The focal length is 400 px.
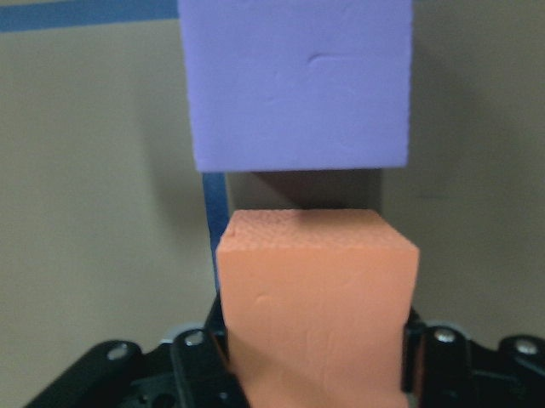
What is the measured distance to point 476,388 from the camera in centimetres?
9.4

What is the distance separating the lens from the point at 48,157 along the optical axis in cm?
17.3

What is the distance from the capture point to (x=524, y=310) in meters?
0.19

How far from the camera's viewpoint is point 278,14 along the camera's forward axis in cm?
10.2

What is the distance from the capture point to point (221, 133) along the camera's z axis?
0.358ft

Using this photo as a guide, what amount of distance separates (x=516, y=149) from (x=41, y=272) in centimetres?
22.1

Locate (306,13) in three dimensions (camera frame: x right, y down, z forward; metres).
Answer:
(0.007, -0.049, 0.102)

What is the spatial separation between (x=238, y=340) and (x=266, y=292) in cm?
1.7

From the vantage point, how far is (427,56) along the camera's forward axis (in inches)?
6.40

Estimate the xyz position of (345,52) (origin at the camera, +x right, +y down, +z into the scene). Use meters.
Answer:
(0.017, -0.039, 0.104)

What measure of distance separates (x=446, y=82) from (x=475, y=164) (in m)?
0.04

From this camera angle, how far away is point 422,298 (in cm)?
18.8

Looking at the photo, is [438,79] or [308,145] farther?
[438,79]

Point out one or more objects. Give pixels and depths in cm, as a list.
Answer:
- purple block [294,86]: 10.6 cm
- orange block [315,297]: 12.0 cm

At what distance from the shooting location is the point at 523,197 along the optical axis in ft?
0.58

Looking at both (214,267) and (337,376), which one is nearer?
(337,376)

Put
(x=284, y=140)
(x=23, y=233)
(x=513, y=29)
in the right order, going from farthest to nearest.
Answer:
(x=23, y=233), (x=513, y=29), (x=284, y=140)

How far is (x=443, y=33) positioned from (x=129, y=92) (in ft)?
0.43
